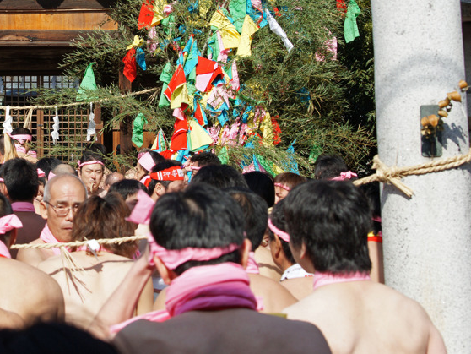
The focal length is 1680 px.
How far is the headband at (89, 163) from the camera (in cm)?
990.0
